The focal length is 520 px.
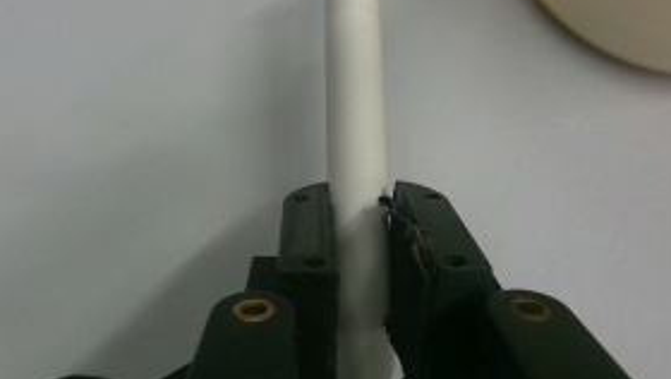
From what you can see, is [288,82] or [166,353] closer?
[166,353]

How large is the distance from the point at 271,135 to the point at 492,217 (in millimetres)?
63

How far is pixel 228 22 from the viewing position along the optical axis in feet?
0.511

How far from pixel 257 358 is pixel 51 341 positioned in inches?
3.06

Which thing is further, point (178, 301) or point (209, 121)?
point (209, 121)

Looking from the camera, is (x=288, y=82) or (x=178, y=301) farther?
(x=288, y=82)

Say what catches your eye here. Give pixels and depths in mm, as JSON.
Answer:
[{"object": "white pen", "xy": [355, 164], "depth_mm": 96}]

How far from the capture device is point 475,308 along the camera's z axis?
7.5 centimetres

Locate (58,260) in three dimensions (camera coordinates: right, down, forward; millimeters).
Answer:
(-66, 17, 121)

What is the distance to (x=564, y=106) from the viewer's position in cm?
16.0

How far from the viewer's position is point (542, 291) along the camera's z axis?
0.135 m

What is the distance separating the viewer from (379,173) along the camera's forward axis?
0.098 meters

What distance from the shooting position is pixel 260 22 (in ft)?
0.516

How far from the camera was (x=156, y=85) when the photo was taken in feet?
0.472

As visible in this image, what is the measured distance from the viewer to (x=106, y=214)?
4.99 inches

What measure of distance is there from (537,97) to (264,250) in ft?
0.311

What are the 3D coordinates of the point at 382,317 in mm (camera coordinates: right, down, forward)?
(8, 22, 90)
